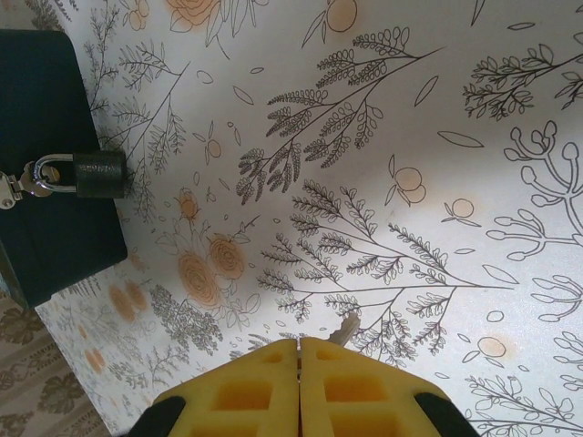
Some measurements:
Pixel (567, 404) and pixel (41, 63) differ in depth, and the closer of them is pixel (567, 404).
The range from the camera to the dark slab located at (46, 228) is 0.23 metres.
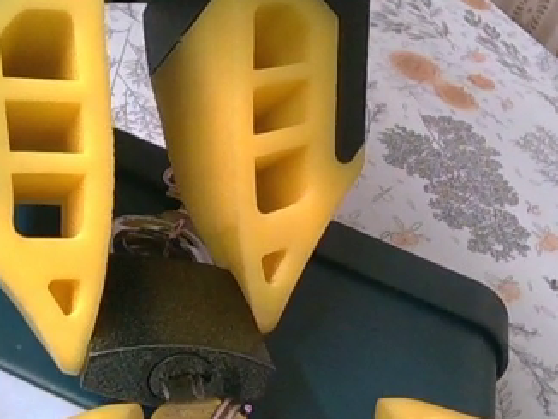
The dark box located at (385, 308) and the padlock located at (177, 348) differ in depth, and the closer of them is the padlock.
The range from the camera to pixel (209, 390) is 0.11 metres.
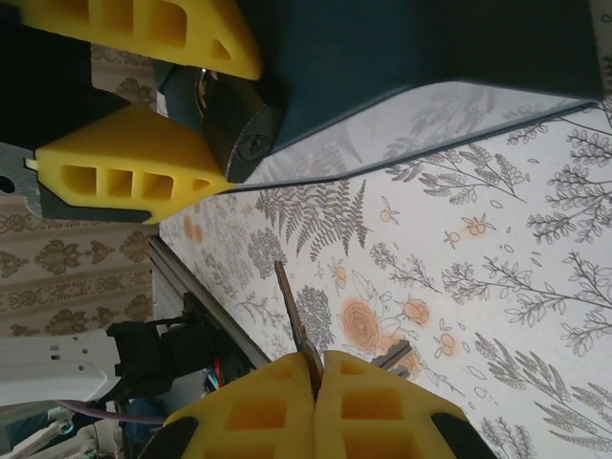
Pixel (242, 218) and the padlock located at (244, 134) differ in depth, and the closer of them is the padlock located at (244, 134).
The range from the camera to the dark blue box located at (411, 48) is 0.08 metres.
